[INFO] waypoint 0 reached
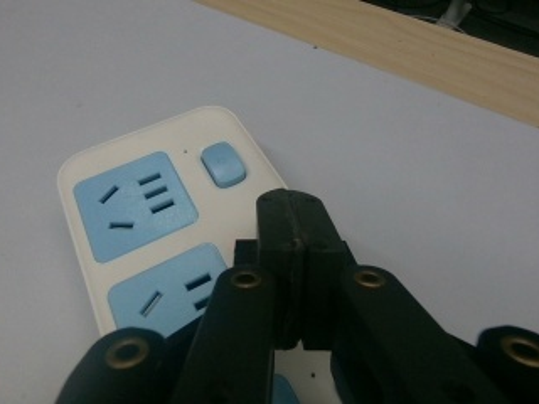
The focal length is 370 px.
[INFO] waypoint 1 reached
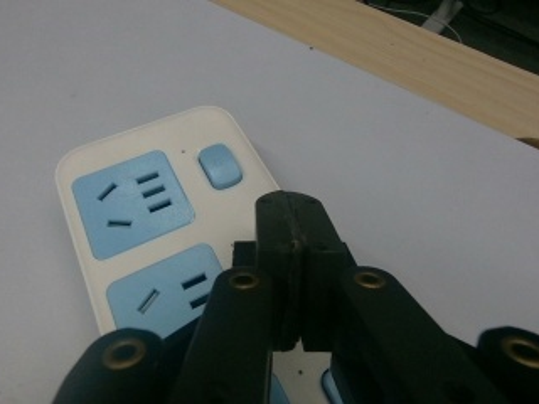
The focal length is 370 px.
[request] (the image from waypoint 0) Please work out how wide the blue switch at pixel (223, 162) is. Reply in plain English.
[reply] Somewhere near 1.2cm.
